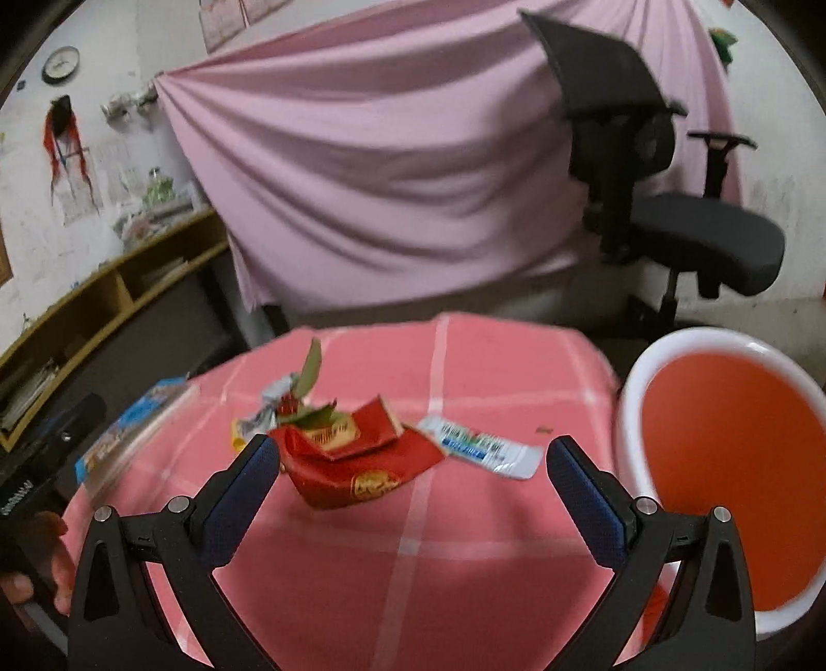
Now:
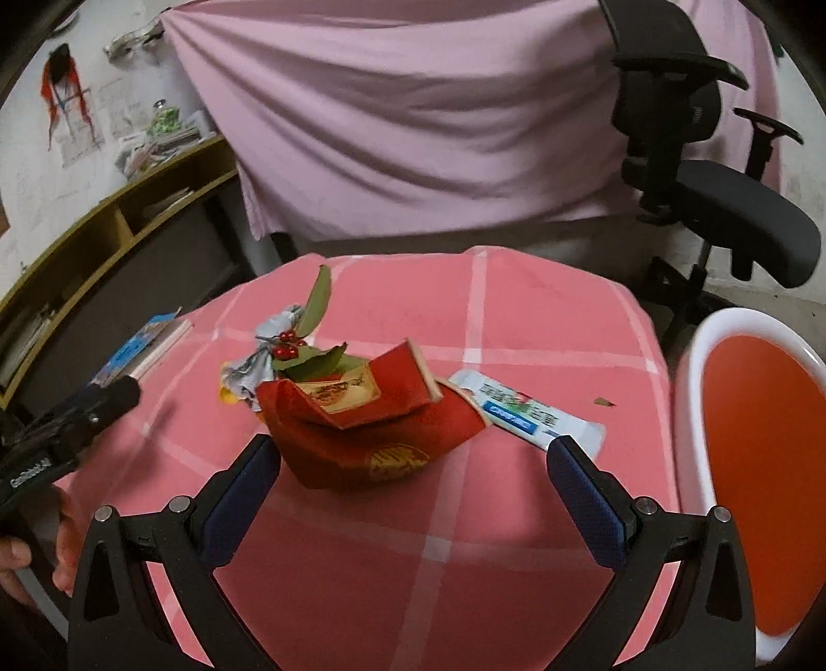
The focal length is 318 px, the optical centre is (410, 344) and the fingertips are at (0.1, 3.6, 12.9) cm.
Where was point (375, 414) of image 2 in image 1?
[357, 448]
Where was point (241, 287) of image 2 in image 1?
[242, 357]
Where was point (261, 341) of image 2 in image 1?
[266, 401]
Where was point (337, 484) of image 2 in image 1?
[328, 501]
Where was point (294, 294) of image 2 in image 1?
[290, 364]
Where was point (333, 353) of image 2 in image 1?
[326, 409]
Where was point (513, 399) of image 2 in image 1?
[467, 434]
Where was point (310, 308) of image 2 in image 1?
[304, 375]
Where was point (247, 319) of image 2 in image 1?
[251, 384]
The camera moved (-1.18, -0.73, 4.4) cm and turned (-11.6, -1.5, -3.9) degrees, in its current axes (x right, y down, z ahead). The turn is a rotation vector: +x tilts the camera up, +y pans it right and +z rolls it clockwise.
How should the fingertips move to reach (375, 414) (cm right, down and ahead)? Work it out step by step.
Match in image 1: (357, 448)
Lens distortion: too large to triangulate
Estimated depth ~ 11.3 cm
Right of the camera = (x - centre x) * depth / focal length = (375 - 410) * 11.3 / 318 = -1.2 cm
Down from the camera = (y - centre y) * depth / focal length = (414 - 344) * 11.3 / 318 = 2.5 cm
From the fingertips = (right, down, depth) - fingertips = (-1.2, 2.5, 11.3) - (0.1, 3.6, 12.9) = (-1.3, -1.1, -1.6) cm
Is that point where the fingertips would close? maybe
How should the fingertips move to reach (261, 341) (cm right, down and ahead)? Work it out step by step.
Match in image 1: (266, 401)
Lens distortion: too large to triangulate
Estimated depth ~ 18.0 cm
Right of the camera ~ -9.1 cm
Down from the camera ~ -0.1 cm
From the fingertips = (right, down, depth) - fingertips = (-9.1, -0.1, 18.0) - (0.1, 3.6, 12.9) = (-9.2, -3.7, 5.1) cm
Is that point where the fingertips would close? no
